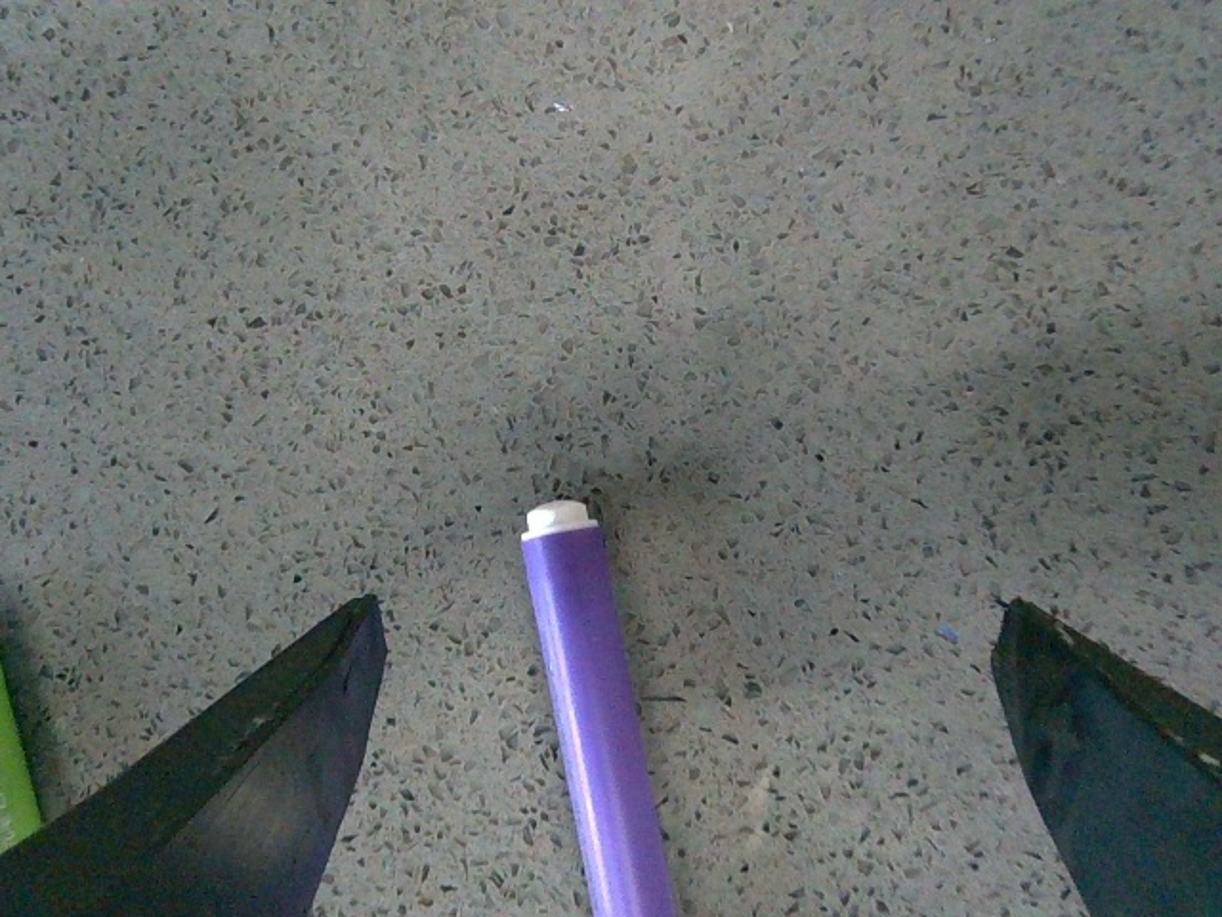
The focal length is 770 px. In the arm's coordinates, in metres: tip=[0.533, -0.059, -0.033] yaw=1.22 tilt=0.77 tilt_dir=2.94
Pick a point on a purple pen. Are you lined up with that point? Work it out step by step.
Purple pen: at (562, 543)
Where the gripper would land if it went straight down: (685, 637)
Offset right in the picture ~ -0.022 m
Offset up in the picture ~ 0.016 m
Picture right, in the arm's axes = (cos(yaw), sin(yaw)) = (cos(1.22), sin(1.22)) = (0.344, 0.939)
Picture up, in the arm's axes = (-sin(yaw), cos(yaw)) = (-0.939, 0.344)
Move = offset right * picture right + offset up * picture up = -0.022 * (0.344, 0.939) + 0.016 * (-0.939, 0.344) = (-0.023, -0.015) m
New position = tip + move = (0.533, -0.059) + (-0.023, -0.015) = (0.510, -0.074) m
Length of the move = sqrt((-0.023)**2 + (-0.015)**2) = 0.027 m
Lined up (within 0.02 m)? 0.027 >= 0.02, so no
